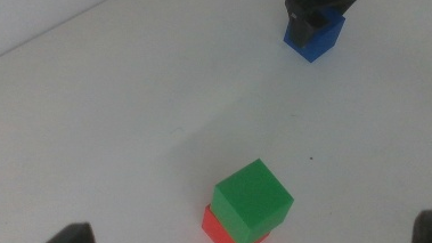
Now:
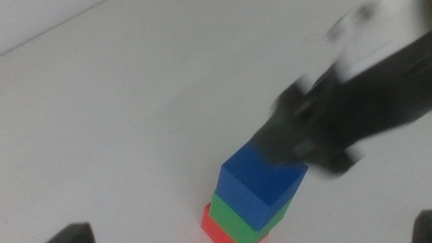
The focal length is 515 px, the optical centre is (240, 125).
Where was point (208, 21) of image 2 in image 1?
[208, 21]
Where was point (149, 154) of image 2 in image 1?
[150, 155]
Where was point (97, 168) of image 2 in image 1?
[98, 168]
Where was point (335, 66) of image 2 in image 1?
moved
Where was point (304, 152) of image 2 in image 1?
moved
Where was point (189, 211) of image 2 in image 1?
[190, 212]
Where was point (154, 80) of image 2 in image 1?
[155, 80]
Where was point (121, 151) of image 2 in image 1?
[122, 151]
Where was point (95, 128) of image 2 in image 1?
[95, 128]
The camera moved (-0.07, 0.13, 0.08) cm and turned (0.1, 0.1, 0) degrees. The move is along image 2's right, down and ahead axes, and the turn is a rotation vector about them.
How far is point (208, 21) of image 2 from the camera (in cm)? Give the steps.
Same point in image 1: (208, 21)
Lens distortion: small
Without the rotation = (208, 21) rotated by (-0.1, -0.1, 0) degrees = (207, 22)
Parallax in x = 207 - 208 = -1 px, too small to triangulate
Estimated depth: about 73.2 cm
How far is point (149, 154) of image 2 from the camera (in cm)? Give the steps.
Same point in image 1: (150, 155)
Lens distortion: small
Without the rotation = (150, 155) rotated by (-0.1, -0.1, 0) degrees = (149, 156)
Parallax in y = 156 - 154 = 2 px, too small to triangulate
Estimated depth: about 59.1 cm
